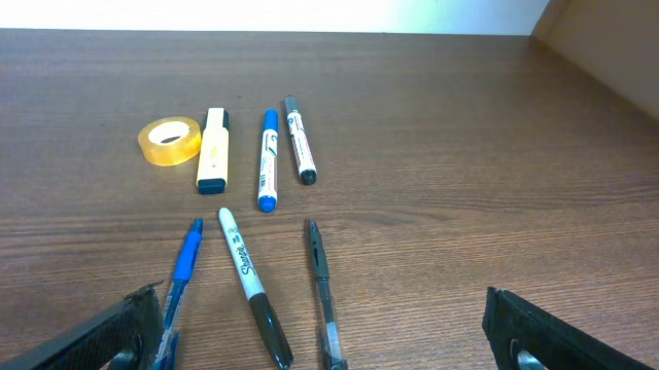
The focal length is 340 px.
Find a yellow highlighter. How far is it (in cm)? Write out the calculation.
Location: (213, 154)
Opposite edges: (201, 150), (227, 151)
Size in pixels = sqrt((227 - 201)**2 + (151 - 150)**2) = 26 px
Actual size ~ 2.5 cm
Depth = focal length * actual size / size in pixels = 340 * 2.5 / 26 = 32.7 cm
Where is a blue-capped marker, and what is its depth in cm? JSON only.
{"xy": [271, 119], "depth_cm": 36.0}
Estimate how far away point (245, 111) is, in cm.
39.2
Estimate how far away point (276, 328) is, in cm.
21.5
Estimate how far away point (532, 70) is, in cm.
53.8
